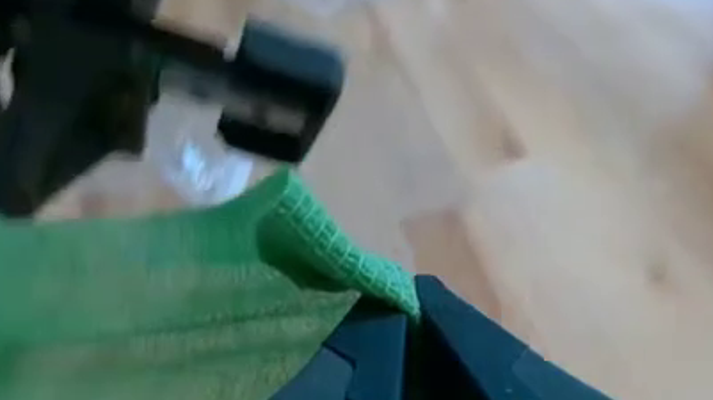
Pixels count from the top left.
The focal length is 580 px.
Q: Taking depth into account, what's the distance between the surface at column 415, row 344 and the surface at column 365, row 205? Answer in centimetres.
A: Approx. 22.8 centimetres
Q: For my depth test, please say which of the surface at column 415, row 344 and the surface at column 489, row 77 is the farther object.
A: The surface at column 489, row 77
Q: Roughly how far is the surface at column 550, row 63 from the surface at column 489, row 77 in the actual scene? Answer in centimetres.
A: Approx. 4.4 centimetres
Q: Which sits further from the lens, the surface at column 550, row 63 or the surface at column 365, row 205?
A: The surface at column 550, row 63
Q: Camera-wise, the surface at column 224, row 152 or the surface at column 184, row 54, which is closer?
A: The surface at column 184, row 54
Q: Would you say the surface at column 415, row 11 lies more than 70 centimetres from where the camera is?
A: No
